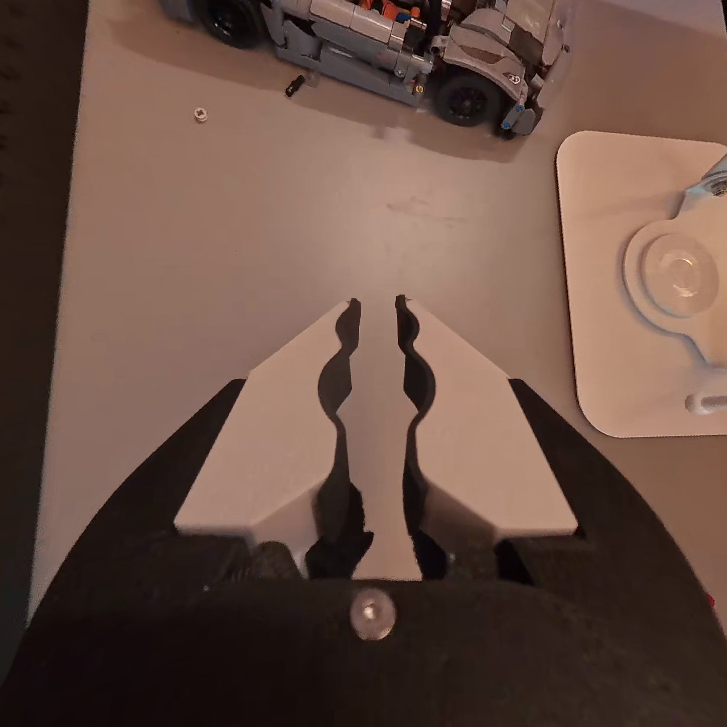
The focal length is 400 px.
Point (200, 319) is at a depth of 24.3cm.
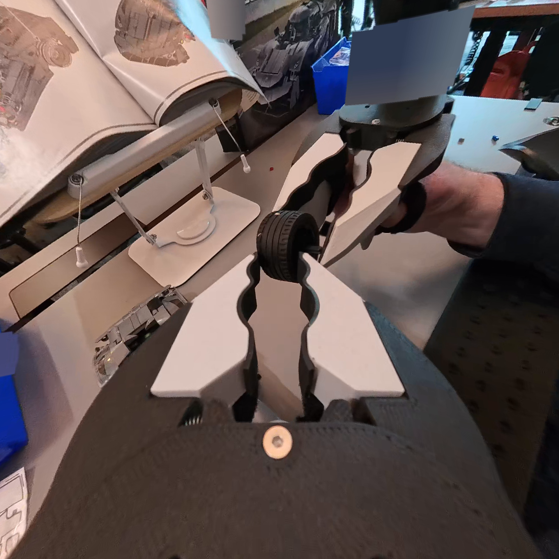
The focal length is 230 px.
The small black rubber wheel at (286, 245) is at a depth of 12.5cm.
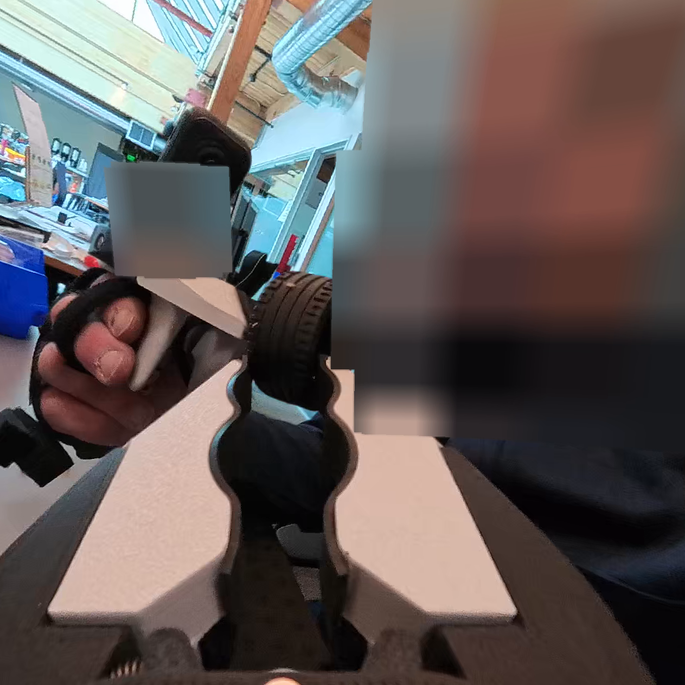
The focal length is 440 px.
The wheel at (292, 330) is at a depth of 12.8cm.
